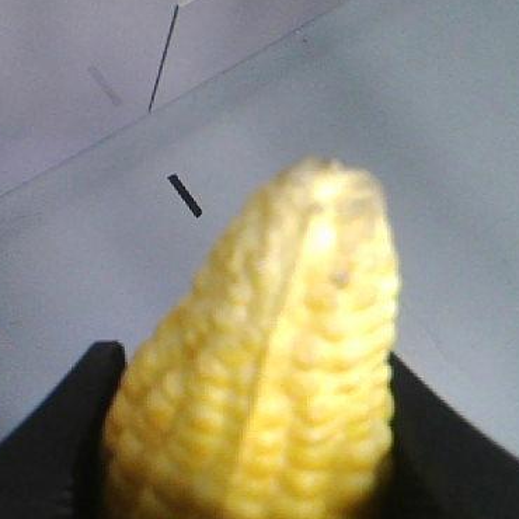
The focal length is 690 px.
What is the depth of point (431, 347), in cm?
132.0
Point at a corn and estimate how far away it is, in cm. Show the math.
Pixel: (248, 431)
Opposite edges: (132, 362), (388, 374)
Span in the image = sqrt((388 - 132)^2 + (374 - 362)^2) = 256 px
Physical span: about 3.5 cm
Distance from the camera = focal length * physical span / span in the image = 690 * 3.5 / 256 = 9.4 cm
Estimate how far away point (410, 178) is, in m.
1.443
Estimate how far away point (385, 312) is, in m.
0.091
